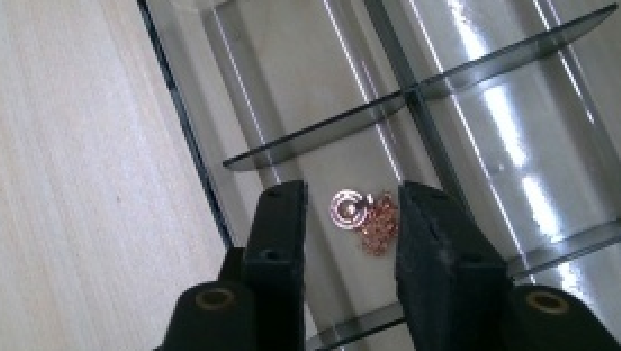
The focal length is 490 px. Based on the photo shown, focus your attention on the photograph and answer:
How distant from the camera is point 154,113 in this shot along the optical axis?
0.171 metres

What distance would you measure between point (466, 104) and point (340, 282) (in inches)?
2.79

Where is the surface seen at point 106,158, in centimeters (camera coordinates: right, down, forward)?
(-7.2, -0.6, 17.1)

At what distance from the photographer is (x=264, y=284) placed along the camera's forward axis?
0.238 ft

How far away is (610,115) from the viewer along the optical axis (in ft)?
0.509

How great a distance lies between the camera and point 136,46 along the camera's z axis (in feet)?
0.571

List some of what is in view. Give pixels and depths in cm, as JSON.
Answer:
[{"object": "small copper trinket", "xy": [365, 219], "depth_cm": 15.9}]

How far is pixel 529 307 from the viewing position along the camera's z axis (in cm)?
6.7

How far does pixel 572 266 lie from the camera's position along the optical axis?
6.01 inches

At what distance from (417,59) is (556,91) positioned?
4.5cm

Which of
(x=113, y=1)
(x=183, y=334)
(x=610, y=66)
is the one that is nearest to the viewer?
(x=183, y=334)

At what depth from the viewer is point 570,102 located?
157mm

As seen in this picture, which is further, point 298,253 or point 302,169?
point 302,169

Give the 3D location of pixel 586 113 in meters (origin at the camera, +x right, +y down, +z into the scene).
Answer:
(0.087, -0.020, 0.156)

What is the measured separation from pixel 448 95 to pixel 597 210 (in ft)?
0.192

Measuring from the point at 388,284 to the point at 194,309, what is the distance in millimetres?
101

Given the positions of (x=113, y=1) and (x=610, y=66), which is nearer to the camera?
(x=610, y=66)

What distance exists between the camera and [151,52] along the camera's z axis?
17.3 centimetres
